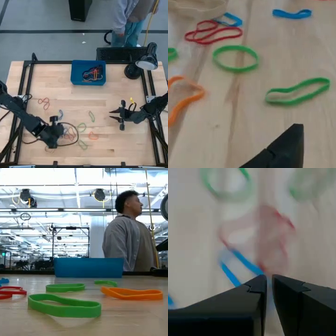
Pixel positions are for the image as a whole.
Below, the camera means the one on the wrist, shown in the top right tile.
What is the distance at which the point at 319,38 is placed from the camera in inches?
12.80

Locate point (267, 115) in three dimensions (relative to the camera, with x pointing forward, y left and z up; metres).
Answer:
(0.216, -0.016, -0.032)

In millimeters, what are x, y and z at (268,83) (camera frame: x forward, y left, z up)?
(253, -20, 1)

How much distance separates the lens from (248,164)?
0.217 ft

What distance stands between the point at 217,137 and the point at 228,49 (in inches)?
5.85

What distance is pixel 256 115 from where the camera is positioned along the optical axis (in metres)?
0.22

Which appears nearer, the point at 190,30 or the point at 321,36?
the point at 321,36

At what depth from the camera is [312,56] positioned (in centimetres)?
28.9

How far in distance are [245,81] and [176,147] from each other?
0.10 metres

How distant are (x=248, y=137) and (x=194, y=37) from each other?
20.6 centimetres

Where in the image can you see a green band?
(297, 91)

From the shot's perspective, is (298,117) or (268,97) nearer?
(298,117)

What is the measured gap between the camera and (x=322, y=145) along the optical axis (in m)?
0.18

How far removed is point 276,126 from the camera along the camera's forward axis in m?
0.20

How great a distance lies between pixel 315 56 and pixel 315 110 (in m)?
0.10

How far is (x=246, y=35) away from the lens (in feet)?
1.13

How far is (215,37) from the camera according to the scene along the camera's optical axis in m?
0.34

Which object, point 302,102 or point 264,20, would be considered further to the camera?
point 264,20
